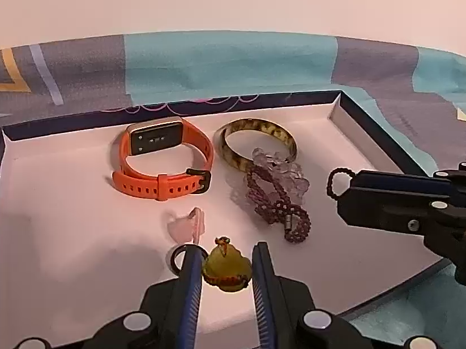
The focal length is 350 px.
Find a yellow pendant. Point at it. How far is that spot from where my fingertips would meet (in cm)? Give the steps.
Where the fingertips would meet: pixel (223, 256), depth: about 13.1 cm
Yellow pendant: pixel (226, 269), depth: about 12.1 cm
Forward = object depth - fingertip depth = 12.1 - 13.1 = -1.0 cm
Right of the fingertips: about 0.1 cm
Down from the fingertips: about 0.2 cm
Distance = sqrt(forward^2 + right^2 + down^2) = sqrt((-1.0)^2 + 0.1^2 + 0.2^2) = 1.0 cm
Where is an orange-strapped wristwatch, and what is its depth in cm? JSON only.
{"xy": [141, 139], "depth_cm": 24.3}
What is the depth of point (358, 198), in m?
0.152
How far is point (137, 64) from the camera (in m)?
0.327
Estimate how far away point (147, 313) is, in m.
0.082
